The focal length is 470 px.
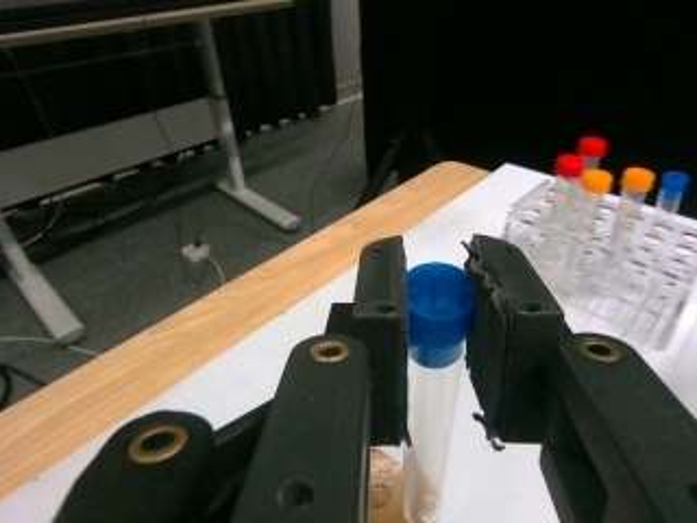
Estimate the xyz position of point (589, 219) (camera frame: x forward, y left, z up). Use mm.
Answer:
(362, -193, 34)

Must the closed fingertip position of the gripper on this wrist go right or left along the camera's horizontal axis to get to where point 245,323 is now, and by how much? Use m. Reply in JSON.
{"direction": "left", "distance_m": 0.114}

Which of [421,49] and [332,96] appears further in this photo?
[332,96]

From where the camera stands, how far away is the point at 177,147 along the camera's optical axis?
1.744 meters

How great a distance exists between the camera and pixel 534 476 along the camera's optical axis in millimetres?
283

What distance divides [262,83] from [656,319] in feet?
7.461

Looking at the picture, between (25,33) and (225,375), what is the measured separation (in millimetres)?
1110

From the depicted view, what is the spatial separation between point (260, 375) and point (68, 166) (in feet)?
4.807

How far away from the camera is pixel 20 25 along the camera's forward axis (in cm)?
109.5

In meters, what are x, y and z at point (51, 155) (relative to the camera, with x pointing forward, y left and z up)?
(1.493, 0.883, 0.316)

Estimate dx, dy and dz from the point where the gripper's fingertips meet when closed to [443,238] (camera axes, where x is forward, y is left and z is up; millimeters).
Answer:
(392, -83, 32)

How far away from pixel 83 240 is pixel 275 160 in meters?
0.862

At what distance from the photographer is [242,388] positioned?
0.358 metres

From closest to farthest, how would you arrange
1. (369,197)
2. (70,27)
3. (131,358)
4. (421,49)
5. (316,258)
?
1. (131,358)
2. (316,258)
3. (70,27)
4. (421,49)
5. (369,197)

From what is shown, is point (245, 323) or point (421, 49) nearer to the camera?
point (245, 323)

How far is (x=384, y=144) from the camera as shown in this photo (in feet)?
5.262

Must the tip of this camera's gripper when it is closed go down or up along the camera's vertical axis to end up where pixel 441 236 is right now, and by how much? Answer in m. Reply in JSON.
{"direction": "up", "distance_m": 0.035}

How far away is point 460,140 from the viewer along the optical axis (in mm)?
1412

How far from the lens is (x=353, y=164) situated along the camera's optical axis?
84.40 inches

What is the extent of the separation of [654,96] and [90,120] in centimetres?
181.9

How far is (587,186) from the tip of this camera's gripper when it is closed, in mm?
293

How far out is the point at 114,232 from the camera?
5.808ft

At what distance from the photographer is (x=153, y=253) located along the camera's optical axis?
5.393 ft

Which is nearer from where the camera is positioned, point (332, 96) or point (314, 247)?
point (314, 247)

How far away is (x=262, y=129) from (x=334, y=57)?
0.588 metres

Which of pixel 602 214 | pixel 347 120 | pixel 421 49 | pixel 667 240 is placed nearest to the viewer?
pixel 667 240

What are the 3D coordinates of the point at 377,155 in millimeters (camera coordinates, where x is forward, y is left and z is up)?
(1632, -104, 364)
